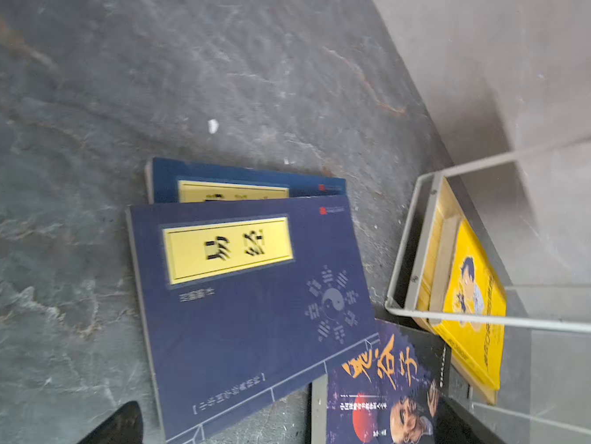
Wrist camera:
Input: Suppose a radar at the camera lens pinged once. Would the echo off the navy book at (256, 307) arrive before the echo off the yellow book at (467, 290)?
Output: yes
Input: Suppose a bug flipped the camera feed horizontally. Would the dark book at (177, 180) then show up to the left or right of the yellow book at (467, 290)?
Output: right
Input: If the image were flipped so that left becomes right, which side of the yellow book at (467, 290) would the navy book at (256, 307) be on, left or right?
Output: right
